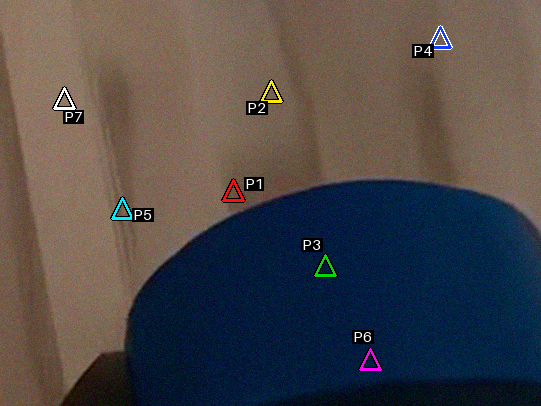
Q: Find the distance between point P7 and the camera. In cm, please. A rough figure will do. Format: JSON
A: {"result_cm": 34}
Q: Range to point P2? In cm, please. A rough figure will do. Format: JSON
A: {"result_cm": 31}
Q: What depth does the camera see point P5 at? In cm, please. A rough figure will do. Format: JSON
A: {"result_cm": 32}
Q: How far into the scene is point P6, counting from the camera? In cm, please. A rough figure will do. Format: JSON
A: {"result_cm": 8}
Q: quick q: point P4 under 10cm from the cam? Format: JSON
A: {"result": false}
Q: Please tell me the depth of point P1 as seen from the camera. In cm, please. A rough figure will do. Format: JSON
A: {"result_cm": 31}
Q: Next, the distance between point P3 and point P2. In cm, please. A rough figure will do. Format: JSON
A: {"result_cm": 24}
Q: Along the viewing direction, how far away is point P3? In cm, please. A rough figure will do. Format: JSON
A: {"result_cm": 8}
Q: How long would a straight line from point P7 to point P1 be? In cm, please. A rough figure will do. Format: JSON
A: {"result_cm": 10}
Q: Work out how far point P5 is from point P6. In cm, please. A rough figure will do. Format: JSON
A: {"result_cm": 25}
